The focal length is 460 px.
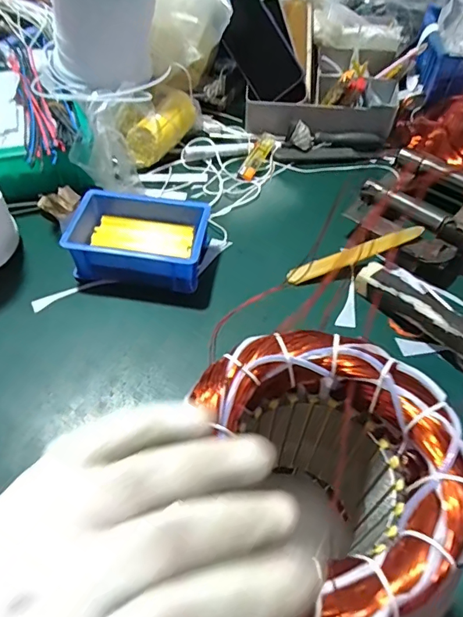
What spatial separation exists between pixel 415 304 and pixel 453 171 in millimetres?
230

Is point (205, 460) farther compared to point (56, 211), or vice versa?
point (56, 211)

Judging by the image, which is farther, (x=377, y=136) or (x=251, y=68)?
(x=251, y=68)

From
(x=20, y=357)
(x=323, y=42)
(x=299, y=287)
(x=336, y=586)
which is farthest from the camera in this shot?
(x=323, y=42)

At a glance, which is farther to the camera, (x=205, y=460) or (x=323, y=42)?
(x=323, y=42)

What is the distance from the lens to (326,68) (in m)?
0.674

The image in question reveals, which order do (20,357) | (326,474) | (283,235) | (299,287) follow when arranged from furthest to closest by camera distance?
(283,235)
(299,287)
(20,357)
(326,474)

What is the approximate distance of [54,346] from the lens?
475mm

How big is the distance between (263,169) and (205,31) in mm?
216

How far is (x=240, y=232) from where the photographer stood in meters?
0.581

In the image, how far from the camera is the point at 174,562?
14.6 cm

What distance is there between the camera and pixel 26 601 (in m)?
0.148

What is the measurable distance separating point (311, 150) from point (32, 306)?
438 mm

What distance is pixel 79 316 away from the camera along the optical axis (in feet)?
1.630

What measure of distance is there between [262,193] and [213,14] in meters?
0.260

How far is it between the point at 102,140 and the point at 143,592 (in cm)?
52.0

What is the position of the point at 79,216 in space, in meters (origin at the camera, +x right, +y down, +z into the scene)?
(-0.167, -0.101, 0.509)

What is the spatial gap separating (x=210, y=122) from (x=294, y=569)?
0.678 metres

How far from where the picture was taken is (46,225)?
570 mm

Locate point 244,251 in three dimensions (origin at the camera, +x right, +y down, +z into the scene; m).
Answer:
(0.015, -0.071, 0.570)

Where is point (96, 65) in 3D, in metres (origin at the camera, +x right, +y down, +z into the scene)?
(-0.179, -0.323, 0.614)

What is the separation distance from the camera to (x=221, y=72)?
2.396ft

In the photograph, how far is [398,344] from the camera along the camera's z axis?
19.10 inches
